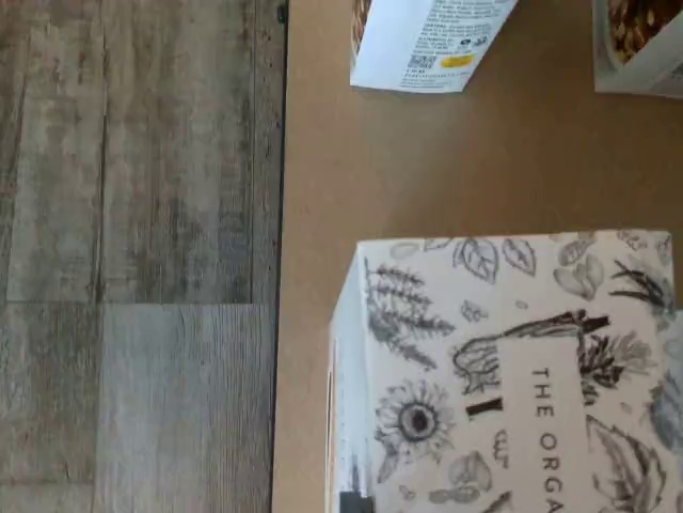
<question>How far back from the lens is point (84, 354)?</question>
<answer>Point (84, 354) is at a depth of 36.1 cm.</answer>
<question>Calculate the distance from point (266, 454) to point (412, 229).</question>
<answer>Point (266, 454) and point (412, 229) are 15.3 cm apart.</answer>
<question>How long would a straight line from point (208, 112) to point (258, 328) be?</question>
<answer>In the real scene, point (208, 112) and point (258, 328) are separated by 13.5 cm, point to point.</answer>
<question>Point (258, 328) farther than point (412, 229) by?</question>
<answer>Point (258, 328) is farther from the camera than point (412, 229) by 5.8 cm.</answer>
